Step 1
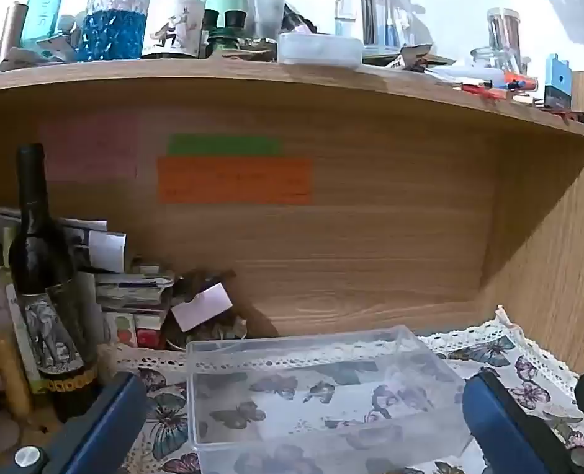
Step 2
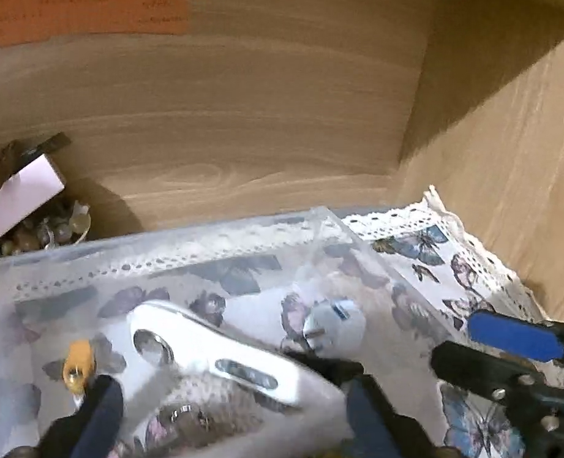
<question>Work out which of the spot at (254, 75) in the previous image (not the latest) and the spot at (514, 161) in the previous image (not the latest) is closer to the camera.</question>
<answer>spot at (254, 75) in the previous image (not the latest)</answer>
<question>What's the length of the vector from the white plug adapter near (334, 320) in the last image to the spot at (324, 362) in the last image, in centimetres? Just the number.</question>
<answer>3.0</answer>
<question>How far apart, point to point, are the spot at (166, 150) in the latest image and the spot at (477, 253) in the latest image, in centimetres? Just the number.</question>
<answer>36.0</answer>
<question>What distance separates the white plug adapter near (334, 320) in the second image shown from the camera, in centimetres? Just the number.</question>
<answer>25.1</answer>
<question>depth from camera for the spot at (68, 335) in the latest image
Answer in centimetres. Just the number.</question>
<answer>23.3</answer>
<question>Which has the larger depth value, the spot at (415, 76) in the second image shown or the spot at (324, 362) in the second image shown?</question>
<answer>spot at (415, 76) in the second image shown</answer>
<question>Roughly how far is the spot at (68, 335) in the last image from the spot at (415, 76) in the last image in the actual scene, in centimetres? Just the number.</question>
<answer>48.9</answer>
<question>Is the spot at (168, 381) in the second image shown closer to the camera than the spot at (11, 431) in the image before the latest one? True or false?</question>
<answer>true</answer>
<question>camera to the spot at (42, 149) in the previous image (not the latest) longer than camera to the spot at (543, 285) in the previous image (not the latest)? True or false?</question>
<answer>false</answer>
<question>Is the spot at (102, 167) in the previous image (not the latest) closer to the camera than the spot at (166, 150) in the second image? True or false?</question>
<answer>false</answer>
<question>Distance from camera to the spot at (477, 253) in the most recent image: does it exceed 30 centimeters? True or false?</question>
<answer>true</answer>
